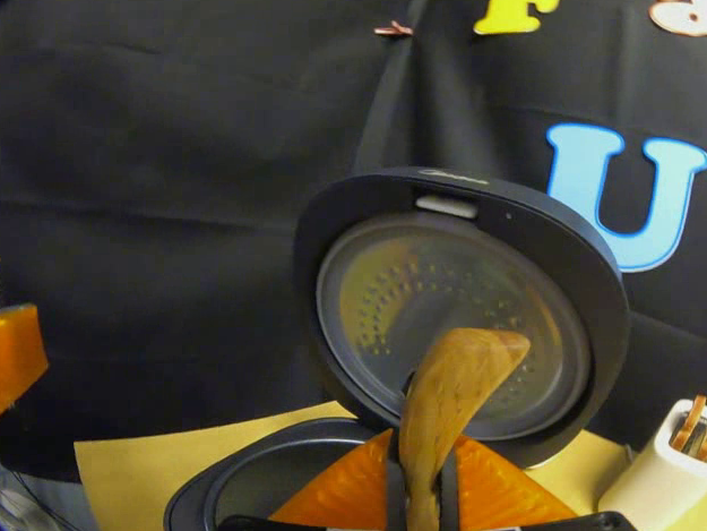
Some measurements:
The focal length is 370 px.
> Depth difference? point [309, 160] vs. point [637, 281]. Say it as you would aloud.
Fifty-four centimetres
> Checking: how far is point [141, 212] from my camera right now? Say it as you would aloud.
Eighty-four centimetres
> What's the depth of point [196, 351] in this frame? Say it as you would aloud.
Ninety-eight centimetres
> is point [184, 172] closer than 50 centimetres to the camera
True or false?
False
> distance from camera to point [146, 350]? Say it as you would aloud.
Eighty-eight centimetres
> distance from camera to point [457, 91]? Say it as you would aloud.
Seventy-six centimetres
